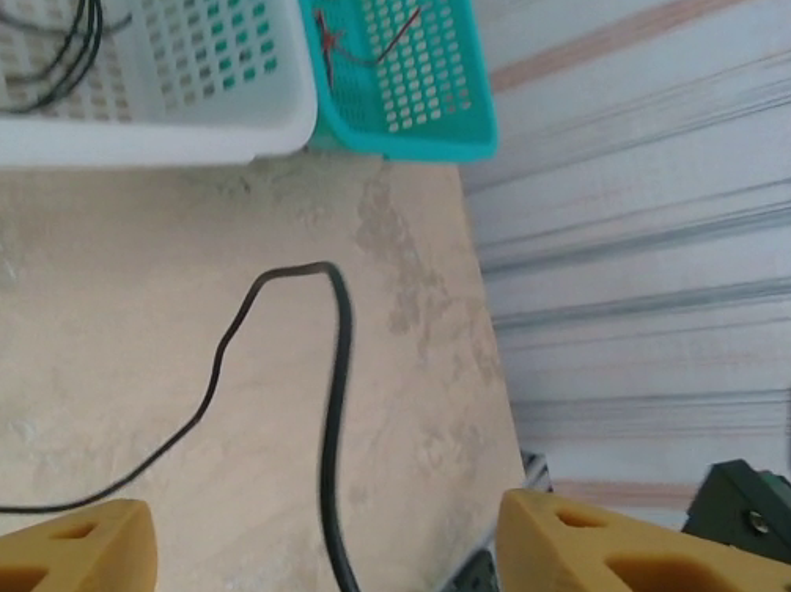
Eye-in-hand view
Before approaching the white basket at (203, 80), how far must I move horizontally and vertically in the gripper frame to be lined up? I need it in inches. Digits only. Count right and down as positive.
-2.6, -1.1
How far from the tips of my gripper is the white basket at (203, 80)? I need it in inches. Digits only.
12.2
